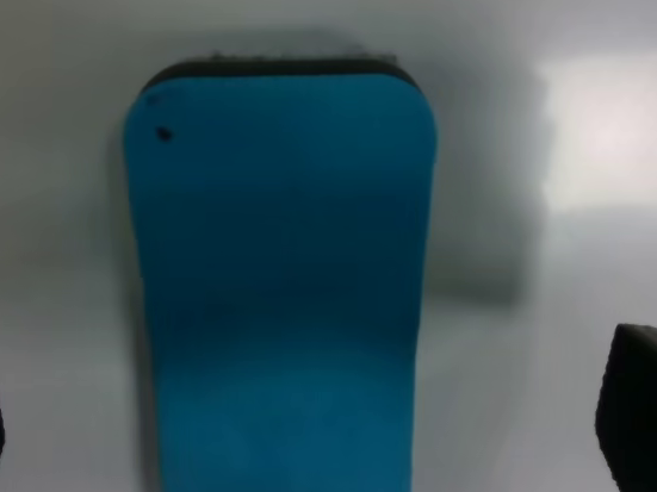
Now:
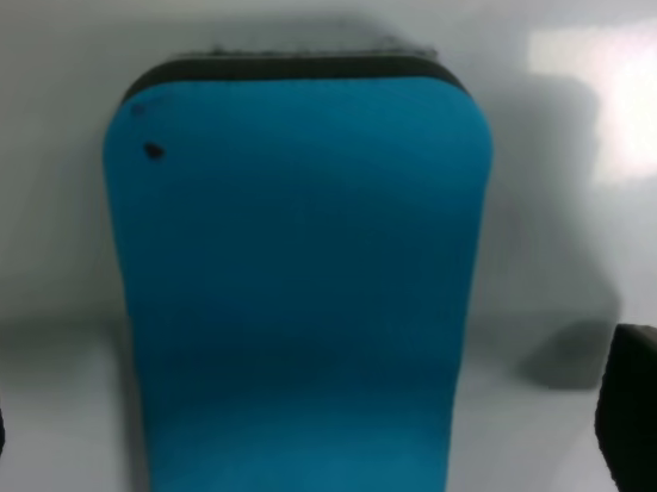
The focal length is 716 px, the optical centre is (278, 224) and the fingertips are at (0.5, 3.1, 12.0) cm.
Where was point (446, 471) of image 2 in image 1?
[413, 409]
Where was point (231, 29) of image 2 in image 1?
[229, 37]
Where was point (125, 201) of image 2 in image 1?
[142, 180]
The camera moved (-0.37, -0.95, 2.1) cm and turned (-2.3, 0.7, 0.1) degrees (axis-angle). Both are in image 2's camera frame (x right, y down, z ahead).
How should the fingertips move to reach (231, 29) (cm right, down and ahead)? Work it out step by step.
Same point in image 1: (229, 37)
Lens distortion: small
With the camera's turn undone = (229, 37) rotated by (2.3, -0.7, -0.1) degrees = (219, 6)
Shift in y = 6 - 29 = -23 px
Pixels from centre = 6 - 224 = -218 px
Depth = (focal length × move down - pixels from centre × move ahead) / shift = (716 × (-0.95) - (-218) × 2.1) / (-23) = (-680.2 - (-457.8)) / (-23) = -222.4 / (-23) = 9.7 cm
Right of the camera = (x - centre x) × depth / focal length = (231 - 278) × 9.7 / 716 = -0.6 cm
Down from the camera = (y - centre y) × depth / focal length = (29 - 224) × 9.7 / 716 = -2.6 cm
From the fingertips = (right, down, depth) - fingertips = (-0.6, -2.6, 9.7) - (0.5, 3.1, 12.0) = (-1.1, -5.7, -2.3) cm
Between the fingers? no
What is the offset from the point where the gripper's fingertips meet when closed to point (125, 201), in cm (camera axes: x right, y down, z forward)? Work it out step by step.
Same point in image 1: (142, 180)
Lens distortion: small
With the camera's turn undone = (142, 180) rotated by (2.3, -0.7, -0.1) degrees = (132, 151)
Shift in y = 151 - 201 = -50 px
Pixels from centre = 151 - 224 = -73 px
Depth = (focal length × move down - pixels from centre × move ahead) / shift = (716 × (-0.95) - (-73) × 2.1) / (-50) = (-680.2 - (-153.3)) / (-50) = -526.9 / (-50) = 10.5 cm
Right of the camera = (x - centre x) × depth / focal length = (125 - 278) × 10.5 / 716 = -2.2 cm
Down from the camera = (y - centre y) × depth / focal length = (201 - 224) × 10.5 / 716 = -0.3 cm
From the fingertips = (right, down, depth) - fingertips = (-2.2, -0.3, 10.5) - (0.5, 3.1, 12.0) = (-2.7, -3.4, -1.5) cm
Between the fingers? no
